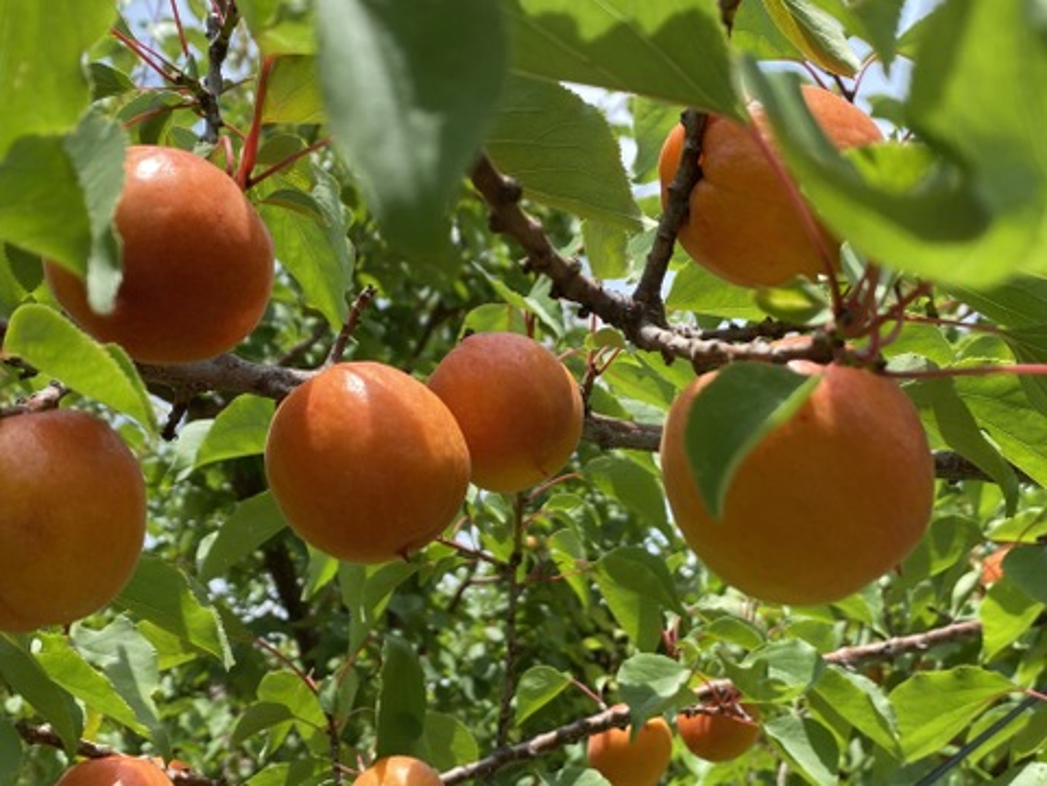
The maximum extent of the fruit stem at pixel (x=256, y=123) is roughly 3.1 centimeters.
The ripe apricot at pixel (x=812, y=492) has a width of 4.7 centimeters.
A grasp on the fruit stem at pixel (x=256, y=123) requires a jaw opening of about 0.2 centimeters.
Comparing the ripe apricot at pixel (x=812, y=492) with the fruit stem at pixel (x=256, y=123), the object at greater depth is the fruit stem.
